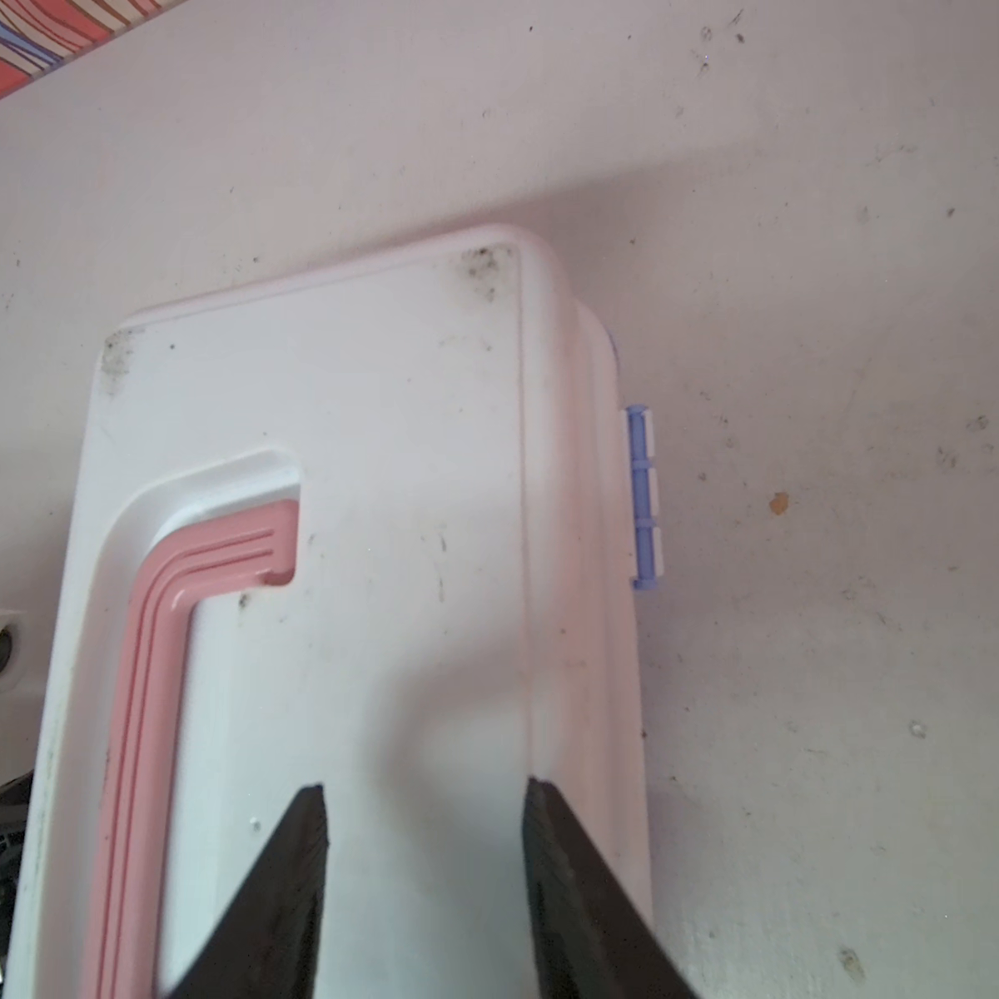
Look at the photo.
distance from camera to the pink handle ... 5.5 inches
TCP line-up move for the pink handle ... 1.7 inches to the left; 0.5 inches up
